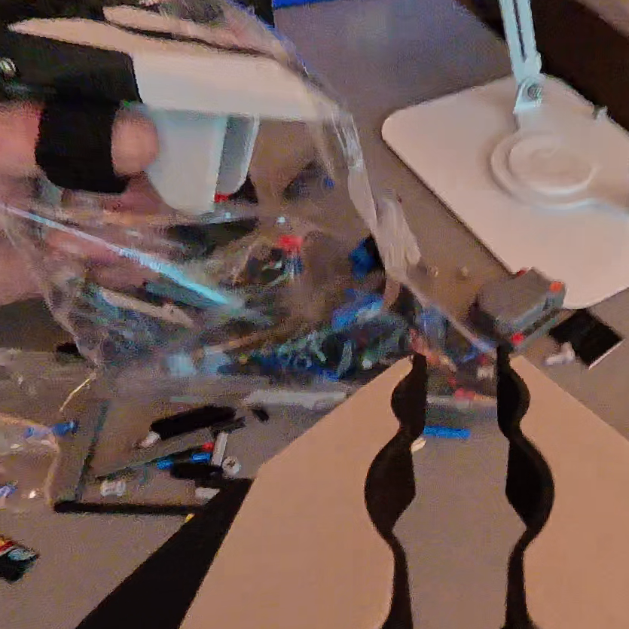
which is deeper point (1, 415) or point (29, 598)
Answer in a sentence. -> Of point (1, 415) and point (29, 598), the more remote from the camera is point (1, 415).
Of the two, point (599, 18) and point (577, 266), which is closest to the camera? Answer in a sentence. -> Checking point (599, 18) against point (577, 266), the one with less depth is point (577, 266).
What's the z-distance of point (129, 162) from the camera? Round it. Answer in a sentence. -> From the lens, point (129, 162) is about 25 cm away.
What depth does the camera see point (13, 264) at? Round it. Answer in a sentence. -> The depth at point (13, 264) is 30 cm.
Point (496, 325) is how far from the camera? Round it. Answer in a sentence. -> The z-distance from the camera to point (496, 325) is 32 cm.
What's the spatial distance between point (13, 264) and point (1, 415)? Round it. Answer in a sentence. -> As the crow flies, point (13, 264) to point (1, 415) is 9 cm.
